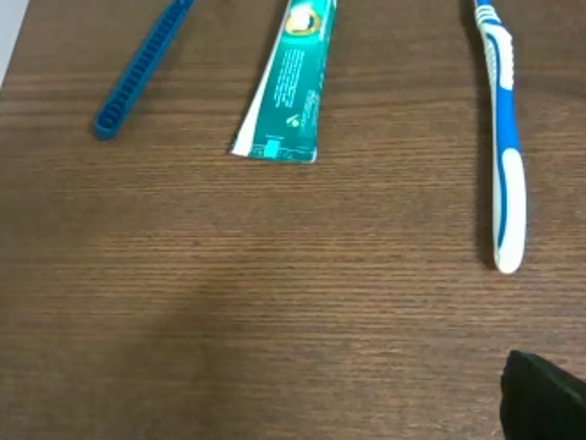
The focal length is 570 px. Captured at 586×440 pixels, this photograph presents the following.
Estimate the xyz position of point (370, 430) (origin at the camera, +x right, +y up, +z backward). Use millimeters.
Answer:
(23, -66, -190)

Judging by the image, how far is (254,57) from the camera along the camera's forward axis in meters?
0.273

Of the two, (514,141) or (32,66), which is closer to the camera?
(514,141)

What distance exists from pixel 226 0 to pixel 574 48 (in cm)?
16.6

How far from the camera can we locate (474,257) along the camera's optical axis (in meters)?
0.221

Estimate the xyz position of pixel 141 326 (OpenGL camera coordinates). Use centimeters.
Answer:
(-5.5, -3.9, -20.5)

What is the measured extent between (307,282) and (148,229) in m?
0.066

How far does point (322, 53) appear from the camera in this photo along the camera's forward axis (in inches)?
9.99

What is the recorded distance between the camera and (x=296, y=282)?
8.46 inches

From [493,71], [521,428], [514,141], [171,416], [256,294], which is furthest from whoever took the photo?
[493,71]

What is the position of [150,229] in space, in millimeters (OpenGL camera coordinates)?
(-58, -4, -225)

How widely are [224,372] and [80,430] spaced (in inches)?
2.05

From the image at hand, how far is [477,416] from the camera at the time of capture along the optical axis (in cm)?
19.3

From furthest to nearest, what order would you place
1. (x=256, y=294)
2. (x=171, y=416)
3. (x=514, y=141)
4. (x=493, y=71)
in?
(x=493, y=71)
(x=514, y=141)
(x=256, y=294)
(x=171, y=416)

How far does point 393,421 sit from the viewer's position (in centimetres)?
19.2

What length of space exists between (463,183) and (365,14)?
105 mm

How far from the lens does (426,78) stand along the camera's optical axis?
265mm

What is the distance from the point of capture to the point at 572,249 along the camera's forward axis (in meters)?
0.223

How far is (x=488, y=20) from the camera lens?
269 millimetres

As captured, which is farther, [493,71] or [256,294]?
[493,71]

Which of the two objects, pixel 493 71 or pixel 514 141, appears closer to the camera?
pixel 514 141

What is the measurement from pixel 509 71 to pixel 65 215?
0.642ft

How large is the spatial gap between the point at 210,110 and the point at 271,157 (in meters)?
0.042
